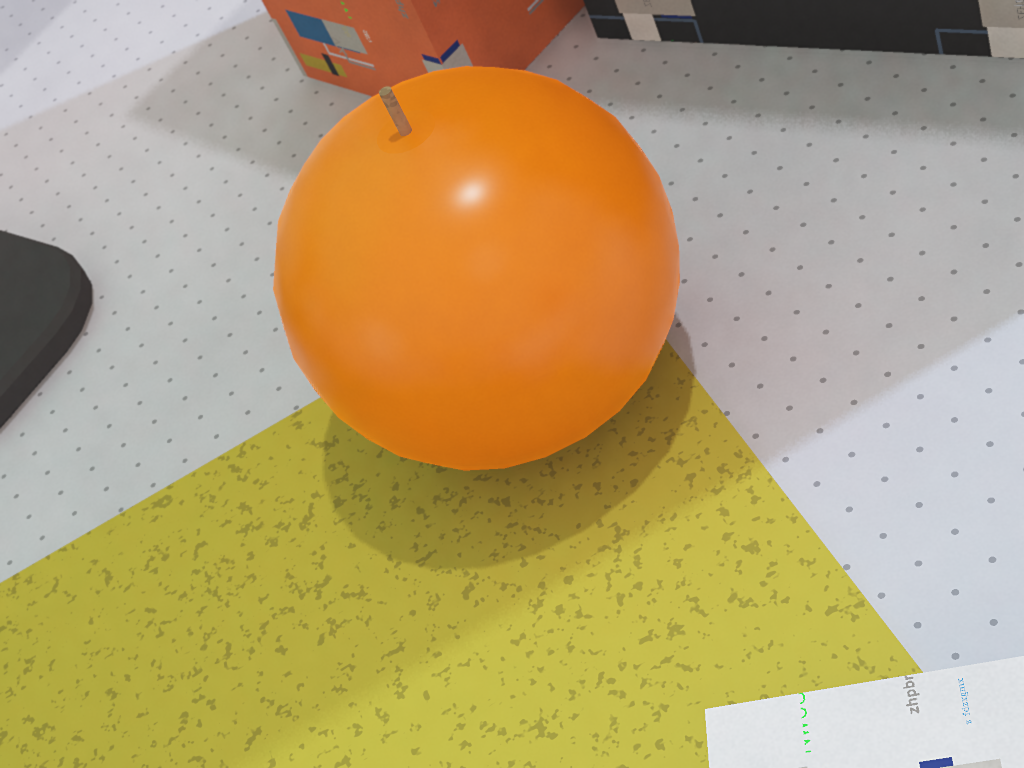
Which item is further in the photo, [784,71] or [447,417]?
[784,71]

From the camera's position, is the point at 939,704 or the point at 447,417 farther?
the point at 447,417

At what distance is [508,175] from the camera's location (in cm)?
29.8

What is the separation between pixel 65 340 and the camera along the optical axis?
0.427 meters

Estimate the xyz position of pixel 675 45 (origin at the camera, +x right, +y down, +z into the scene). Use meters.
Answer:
(0.043, -0.088, 0.426)

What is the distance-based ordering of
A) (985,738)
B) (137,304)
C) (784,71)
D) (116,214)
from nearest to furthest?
(985,738), (784,71), (137,304), (116,214)

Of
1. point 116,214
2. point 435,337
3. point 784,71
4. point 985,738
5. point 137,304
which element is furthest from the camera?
point 116,214

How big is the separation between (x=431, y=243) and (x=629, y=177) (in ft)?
0.140

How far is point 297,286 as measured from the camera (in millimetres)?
313

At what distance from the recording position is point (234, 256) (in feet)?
1.419

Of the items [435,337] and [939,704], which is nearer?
[939,704]

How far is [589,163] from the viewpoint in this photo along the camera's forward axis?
305 mm

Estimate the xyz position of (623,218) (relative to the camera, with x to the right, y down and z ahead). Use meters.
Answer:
(0.021, -0.031, 0.306)

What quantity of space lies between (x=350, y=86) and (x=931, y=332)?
19.6 centimetres

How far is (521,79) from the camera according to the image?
31.8cm

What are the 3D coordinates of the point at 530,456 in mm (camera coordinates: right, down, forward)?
(4, 14, 325)

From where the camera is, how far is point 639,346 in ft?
1.033

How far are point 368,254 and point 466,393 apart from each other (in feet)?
0.103

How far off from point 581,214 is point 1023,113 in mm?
125

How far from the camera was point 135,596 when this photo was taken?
0.363 m

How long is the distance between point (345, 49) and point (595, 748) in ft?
0.736

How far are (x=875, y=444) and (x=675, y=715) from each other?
2.71 inches

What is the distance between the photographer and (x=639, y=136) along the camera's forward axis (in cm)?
40.7
